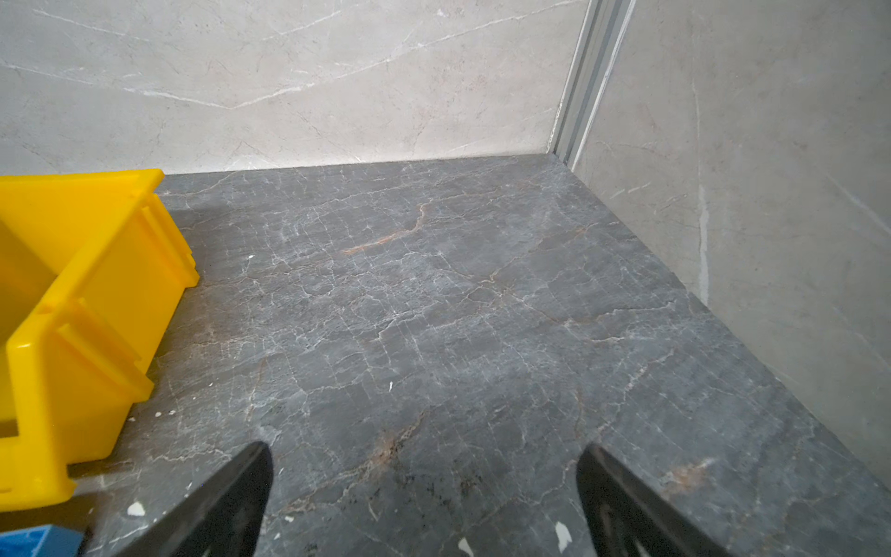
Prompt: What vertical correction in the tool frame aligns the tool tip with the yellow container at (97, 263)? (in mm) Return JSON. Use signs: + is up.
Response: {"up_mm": 22}

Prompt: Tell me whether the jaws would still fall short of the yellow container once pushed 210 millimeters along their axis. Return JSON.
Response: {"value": false}

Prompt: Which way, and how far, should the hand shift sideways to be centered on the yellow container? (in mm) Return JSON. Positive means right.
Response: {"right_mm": -168}

